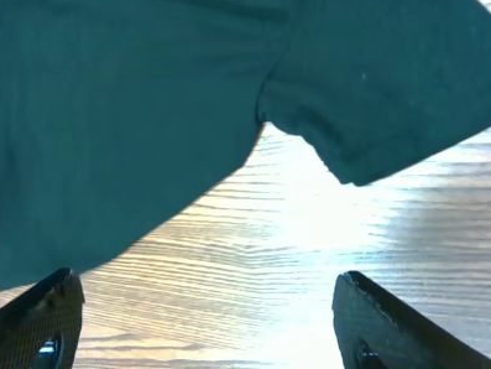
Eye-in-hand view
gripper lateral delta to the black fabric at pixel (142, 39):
Left by 2.4 inches
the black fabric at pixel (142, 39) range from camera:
14.8 inches
